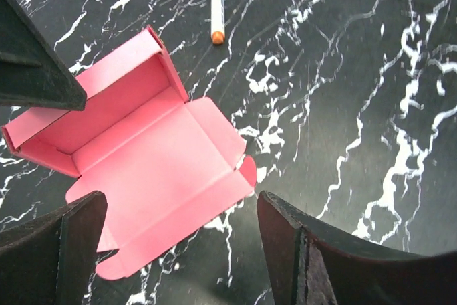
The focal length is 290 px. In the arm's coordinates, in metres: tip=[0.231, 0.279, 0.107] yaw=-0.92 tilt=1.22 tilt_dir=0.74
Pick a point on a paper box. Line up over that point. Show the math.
Paper box: pixel (149, 147)
Spot straight below the gripper: (210, 221)
Offset right in the picture ≈ -0.053 m
Offset up in the picture ≈ 0.068 m
Picture right, in the arm's axes = (cos(yaw), sin(yaw)) = (cos(-0.92), sin(-0.92)) = (0.606, -0.796)
Picture up, in the arm's axes = (-sin(yaw), cos(yaw)) = (0.796, 0.606)
Move = offset right · picture right + offset up · picture up = -0.053 · (0.606, -0.796) + 0.068 · (0.796, 0.606) = (0.022, 0.083) m
Goal = tip + move = (0.231, 0.279) + (0.022, 0.083) = (0.253, 0.362) m
Length of the move = √(0.022² + 0.083²) = 0.086 m
Lined up to begin with (within 0.02 m)? 0.086 ≥ 0.02, so no
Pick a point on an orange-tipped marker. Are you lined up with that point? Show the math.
Orange-tipped marker: pixel (218, 27)
Spot straight below the gripper: (210, 221)
Offset right in the picture ≈ 0.015 m
Offset up in the picture ≈ 0.182 m
Picture right, in the arm's axes = (cos(yaw), sin(yaw)) = (cos(-0.92), sin(-0.92)) = (0.606, -0.796)
Picture up, in the arm's axes = (-sin(yaw), cos(yaw)) = (0.796, 0.606)
Move = offset right · picture right + offset up · picture up = 0.015 · (0.606, -0.796) + 0.182 · (0.796, 0.606) = (0.154, 0.098) m
Goal = tip + move = (0.231, 0.279) + (0.154, 0.098) = (0.385, 0.377) m
Length of the move = √(0.154² + 0.098²) = 0.183 m
Lined up (within 0.02 m)? 0.183 ≥ 0.02, so no
